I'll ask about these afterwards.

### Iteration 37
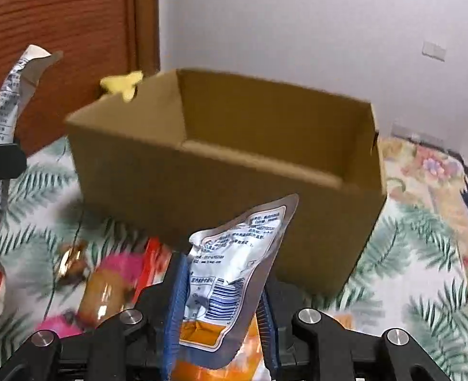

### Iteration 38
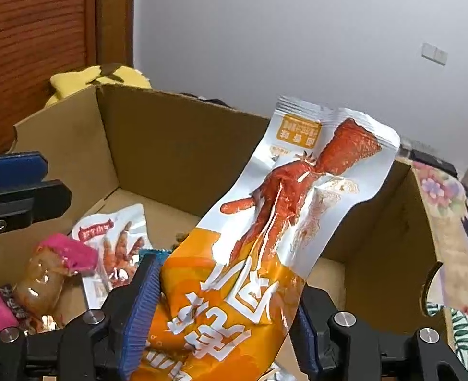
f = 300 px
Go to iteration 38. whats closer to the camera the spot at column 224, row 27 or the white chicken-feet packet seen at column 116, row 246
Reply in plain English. From the camera's viewpoint, the closer of the spot at column 224, row 27 and the white chicken-feet packet seen at column 116, row 246 is the white chicken-feet packet seen at column 116, row 246.
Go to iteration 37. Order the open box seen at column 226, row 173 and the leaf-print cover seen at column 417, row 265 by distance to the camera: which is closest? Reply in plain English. When the open box seen at column 226, row 173 and the leaf-print cover seen at column 417, row 265 are compared by distance to the camera, the closer is the open box.
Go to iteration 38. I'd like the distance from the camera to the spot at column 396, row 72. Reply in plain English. Looking through the camera, the spot at column 396, row 72 is about 145.1 centimetres away.
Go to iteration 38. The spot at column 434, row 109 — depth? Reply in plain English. The spot at column 434, row 109 appears at a camera distance of 147.5 centimetres.
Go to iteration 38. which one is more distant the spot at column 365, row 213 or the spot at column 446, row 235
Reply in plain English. Between the spot at column 365, row 213 and the spot at column 446, row 235, the greater distance from the camera belongs to the spot at column 446, row 235.
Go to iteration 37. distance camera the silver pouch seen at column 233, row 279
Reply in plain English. From the lens, the silver pouch seen at column 233, row 279 is about 10.4 centimetres away.
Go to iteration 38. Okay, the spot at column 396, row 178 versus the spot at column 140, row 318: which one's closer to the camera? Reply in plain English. Measured from the camera, the closer of the spot at column 396, row 178 and the spot at column 140, row 318 is the spot at column 140, row 318.
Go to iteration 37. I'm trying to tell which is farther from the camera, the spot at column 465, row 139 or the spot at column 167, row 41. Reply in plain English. Ranking the spot at column 465, row 139 and the spot at column 167, row 41 by depth, the farther comes out as the spot at column 167, row 41.
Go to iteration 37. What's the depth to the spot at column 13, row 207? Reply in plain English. The spot at column 13, row 207 sits 32.5 centimetres from the camera.
